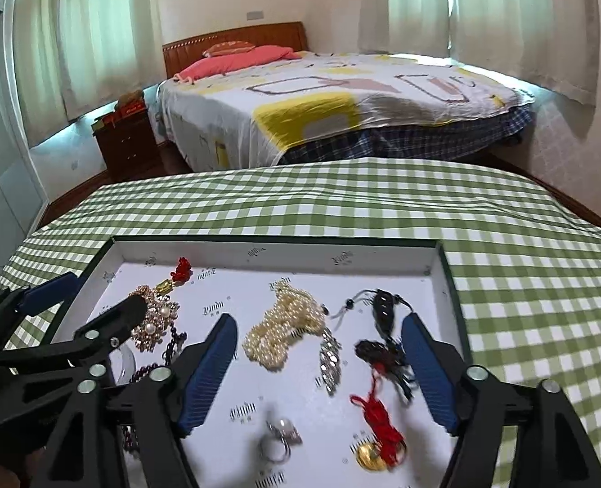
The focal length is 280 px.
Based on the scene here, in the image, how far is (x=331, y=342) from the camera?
0.592 ft

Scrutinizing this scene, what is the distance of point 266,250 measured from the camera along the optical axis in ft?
0.759

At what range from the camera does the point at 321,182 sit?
38.1cm

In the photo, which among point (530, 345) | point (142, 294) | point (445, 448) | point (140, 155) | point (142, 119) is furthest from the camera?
point (140, 155)

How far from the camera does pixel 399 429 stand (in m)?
0.129

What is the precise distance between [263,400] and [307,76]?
2.797 feet

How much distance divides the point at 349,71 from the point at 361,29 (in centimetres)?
127.3

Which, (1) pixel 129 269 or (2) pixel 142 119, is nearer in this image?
(1) pixel 129 269

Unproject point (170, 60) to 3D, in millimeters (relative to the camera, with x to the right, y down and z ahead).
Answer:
(-1110, -1521, 1750)

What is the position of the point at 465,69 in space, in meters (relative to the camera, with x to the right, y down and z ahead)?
(0.873, -0.960, 1.081)

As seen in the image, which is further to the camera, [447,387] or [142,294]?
[142,294]

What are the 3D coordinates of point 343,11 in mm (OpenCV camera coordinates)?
(311, -1959, 1691)

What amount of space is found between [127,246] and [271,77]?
2.546ft

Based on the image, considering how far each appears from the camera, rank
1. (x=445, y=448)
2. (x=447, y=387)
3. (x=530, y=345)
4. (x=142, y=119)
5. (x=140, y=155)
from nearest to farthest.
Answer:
(x=447, y=387) → (x=445, y=448) → (x=530, y=345) → (x=142, y=119) → (x=140, y=155)

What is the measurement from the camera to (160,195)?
15.34 inches

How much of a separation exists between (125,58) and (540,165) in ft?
9.765

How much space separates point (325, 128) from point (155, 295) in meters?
0.428

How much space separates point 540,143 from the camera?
991 mm

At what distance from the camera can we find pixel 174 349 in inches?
7.31

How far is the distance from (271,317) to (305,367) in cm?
4.7

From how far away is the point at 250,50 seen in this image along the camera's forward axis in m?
1.750

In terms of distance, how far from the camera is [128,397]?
0.209 ft

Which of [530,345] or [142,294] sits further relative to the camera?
[142,294]
